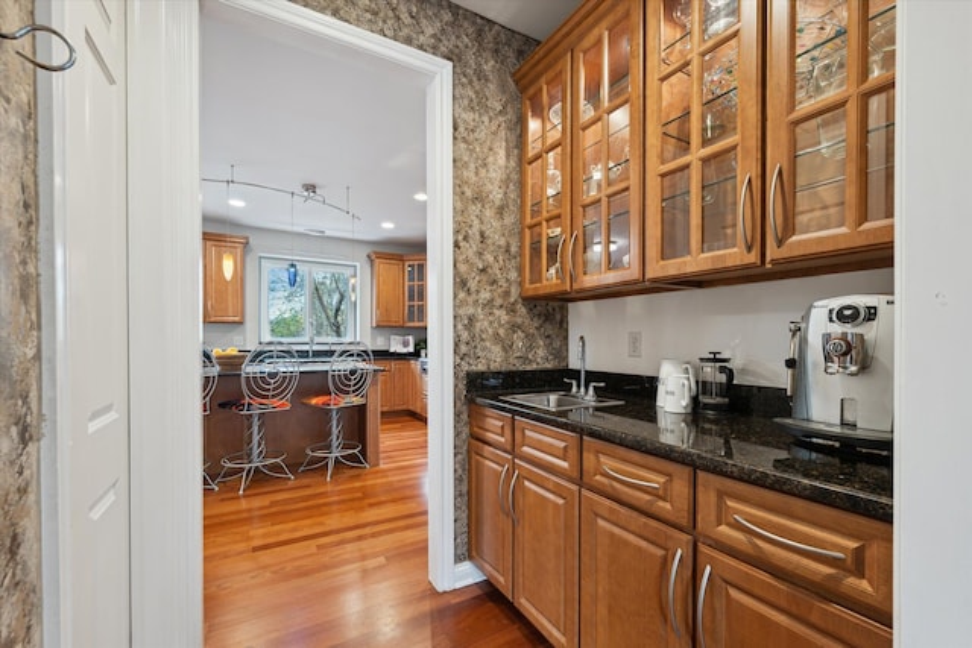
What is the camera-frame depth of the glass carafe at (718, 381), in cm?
161.8
